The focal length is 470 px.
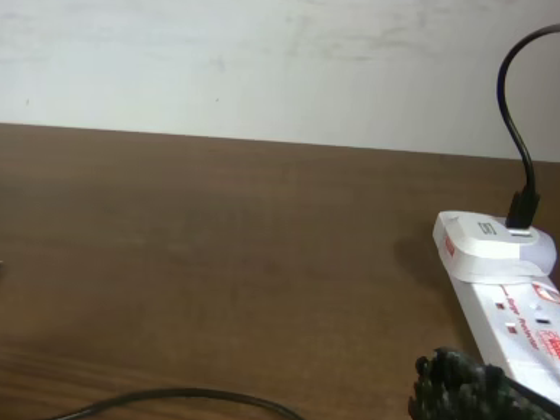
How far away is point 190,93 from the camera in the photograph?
1.959 ft

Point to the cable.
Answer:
(180, 394)

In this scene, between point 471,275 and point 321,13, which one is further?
point 321,13

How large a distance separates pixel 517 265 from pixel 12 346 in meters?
0.350

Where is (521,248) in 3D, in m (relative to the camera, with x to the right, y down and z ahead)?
(0.165, 0.026, 0.356)

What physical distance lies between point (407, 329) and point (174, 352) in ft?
0.545

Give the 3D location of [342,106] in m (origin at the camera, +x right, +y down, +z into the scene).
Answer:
(0.076, -0.131, 0.607)

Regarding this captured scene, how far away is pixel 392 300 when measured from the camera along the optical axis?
380 mm

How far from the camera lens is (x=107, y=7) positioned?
1.776 ft

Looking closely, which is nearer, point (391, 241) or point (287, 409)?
point (287, 409)

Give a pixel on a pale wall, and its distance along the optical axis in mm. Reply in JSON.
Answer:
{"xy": [209, 22], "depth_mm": 553}

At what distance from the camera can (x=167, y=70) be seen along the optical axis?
58.1 centimetres

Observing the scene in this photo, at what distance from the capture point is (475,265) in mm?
356

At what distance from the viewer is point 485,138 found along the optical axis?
62.9cm

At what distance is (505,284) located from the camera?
14.11 inches

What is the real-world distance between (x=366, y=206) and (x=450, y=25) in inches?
9.34

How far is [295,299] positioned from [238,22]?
35.1cm

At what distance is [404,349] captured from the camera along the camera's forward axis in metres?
0.337

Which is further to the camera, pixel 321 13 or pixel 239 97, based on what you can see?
pixel 239 97
